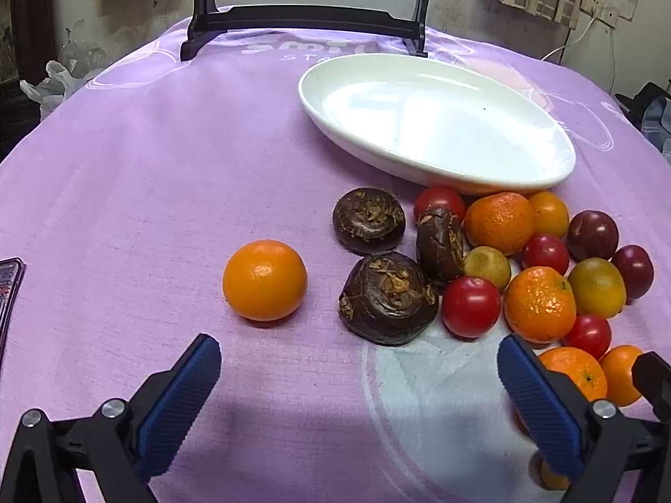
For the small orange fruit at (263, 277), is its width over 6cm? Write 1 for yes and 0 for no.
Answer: 0
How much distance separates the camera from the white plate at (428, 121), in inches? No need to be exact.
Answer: 12in
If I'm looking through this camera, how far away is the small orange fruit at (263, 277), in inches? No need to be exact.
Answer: 5in
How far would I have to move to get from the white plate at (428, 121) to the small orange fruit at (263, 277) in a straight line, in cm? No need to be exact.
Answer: 23cm
